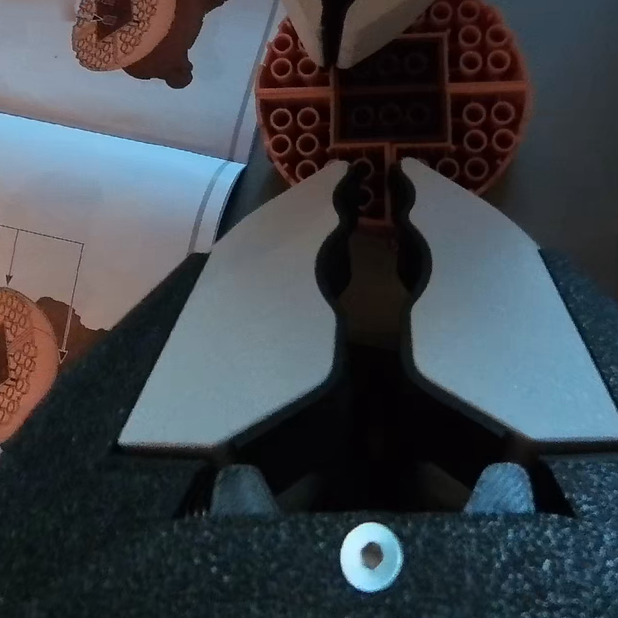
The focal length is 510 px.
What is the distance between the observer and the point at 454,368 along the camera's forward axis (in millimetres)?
74

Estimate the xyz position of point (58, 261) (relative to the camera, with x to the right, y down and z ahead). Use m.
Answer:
(-0.092, -0.021, 0.206)

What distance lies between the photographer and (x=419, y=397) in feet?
0.240

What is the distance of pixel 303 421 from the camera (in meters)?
0.074

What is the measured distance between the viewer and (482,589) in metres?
0.052

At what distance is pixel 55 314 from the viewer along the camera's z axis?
210mm

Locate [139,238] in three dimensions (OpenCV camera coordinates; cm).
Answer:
(-6.2, -2.9, 19.9)

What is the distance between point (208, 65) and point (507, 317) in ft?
0.583

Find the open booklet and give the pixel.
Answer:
[39,0]

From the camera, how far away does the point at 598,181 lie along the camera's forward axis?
179mm

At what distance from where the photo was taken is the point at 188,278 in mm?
94

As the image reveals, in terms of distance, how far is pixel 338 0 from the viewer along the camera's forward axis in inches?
4.73

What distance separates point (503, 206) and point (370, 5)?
100mm
